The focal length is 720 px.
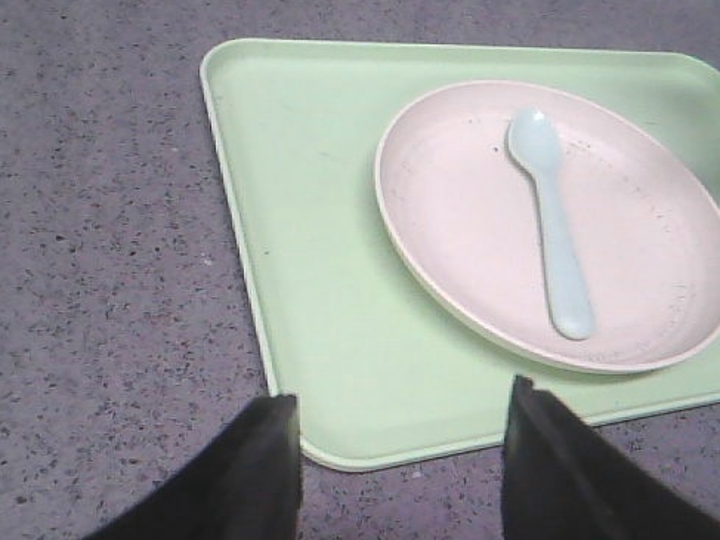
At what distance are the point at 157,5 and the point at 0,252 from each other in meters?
0.204

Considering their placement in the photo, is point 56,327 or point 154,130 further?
point 154,130

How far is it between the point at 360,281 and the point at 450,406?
0.075 metres

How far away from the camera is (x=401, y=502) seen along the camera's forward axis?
289 mm

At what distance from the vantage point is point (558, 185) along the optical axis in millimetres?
419

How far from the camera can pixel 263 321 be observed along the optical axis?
12.36 inches

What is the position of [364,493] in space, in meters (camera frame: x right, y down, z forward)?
(0.002, 0.089, 0.288)

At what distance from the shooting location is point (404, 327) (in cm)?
33.9

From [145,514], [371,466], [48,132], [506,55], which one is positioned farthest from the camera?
[506,55]

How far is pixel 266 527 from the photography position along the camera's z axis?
0.328 feet

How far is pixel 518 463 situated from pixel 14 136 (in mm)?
333

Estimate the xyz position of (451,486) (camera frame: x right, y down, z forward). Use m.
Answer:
(0.038, 0.089, 0.297)

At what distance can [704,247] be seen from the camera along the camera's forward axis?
0.394 m

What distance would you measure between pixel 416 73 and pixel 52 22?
213 mm

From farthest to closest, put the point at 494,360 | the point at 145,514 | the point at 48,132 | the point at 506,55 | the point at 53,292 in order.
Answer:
the point at 506,55
the point at 48,132
the point at 494,360
the point at 53,292
the point at 145,514

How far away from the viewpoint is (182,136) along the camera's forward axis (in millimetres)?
389

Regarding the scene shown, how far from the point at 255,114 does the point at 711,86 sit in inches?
13.67

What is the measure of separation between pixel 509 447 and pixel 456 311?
0.680 feet

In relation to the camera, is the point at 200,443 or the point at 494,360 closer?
the point at 200,443

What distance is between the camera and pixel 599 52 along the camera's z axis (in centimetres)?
51.2

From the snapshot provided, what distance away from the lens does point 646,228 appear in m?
0.411

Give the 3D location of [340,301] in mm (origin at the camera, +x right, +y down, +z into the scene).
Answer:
(-9, 15, 341)

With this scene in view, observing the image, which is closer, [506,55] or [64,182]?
[64,182]
